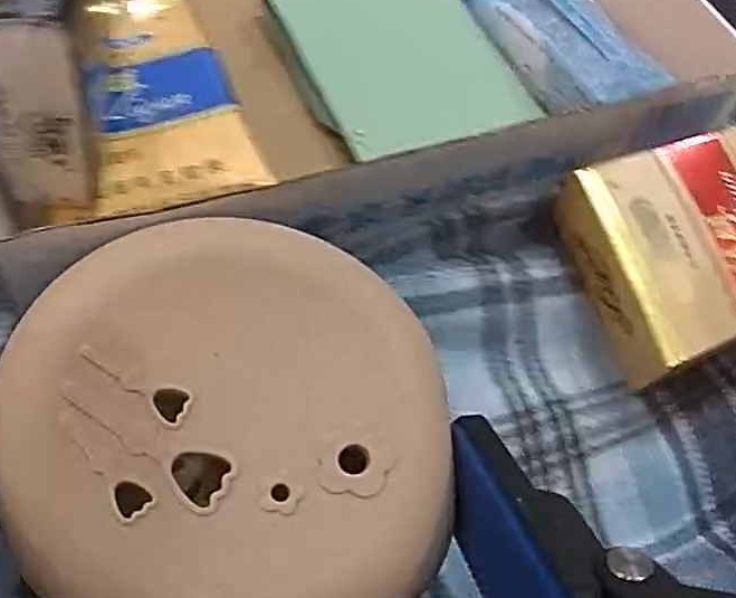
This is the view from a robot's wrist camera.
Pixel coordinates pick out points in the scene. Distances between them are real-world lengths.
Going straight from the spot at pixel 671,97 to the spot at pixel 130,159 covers 15.3 cm.
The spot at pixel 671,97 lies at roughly 18.4 cm from the camera.
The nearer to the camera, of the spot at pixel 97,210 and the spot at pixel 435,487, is the spot at pixel 435,487.
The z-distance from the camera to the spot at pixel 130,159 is 14.8 cm.
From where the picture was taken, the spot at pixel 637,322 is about 16.0 cm away.
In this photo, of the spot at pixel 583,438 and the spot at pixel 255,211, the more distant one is the spot at pixel 583,438.
